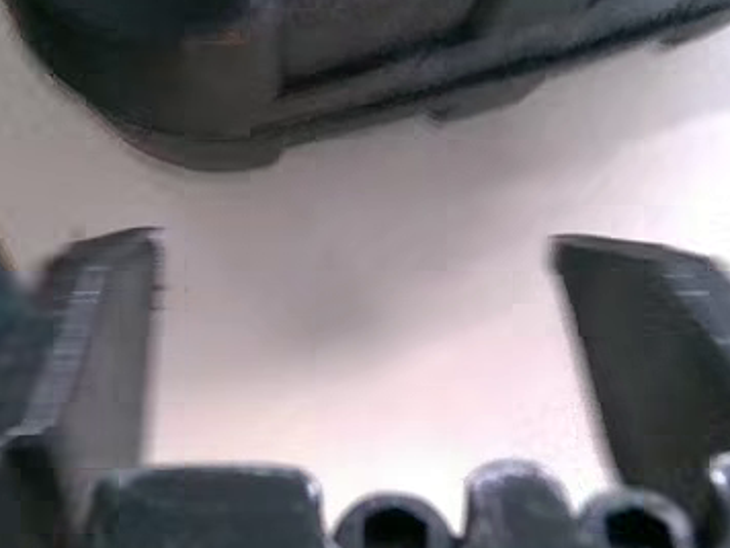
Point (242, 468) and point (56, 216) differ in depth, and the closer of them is point (242, 468).
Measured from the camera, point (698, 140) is 156 millimetres away.
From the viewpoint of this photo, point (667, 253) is 89 millimetres away.
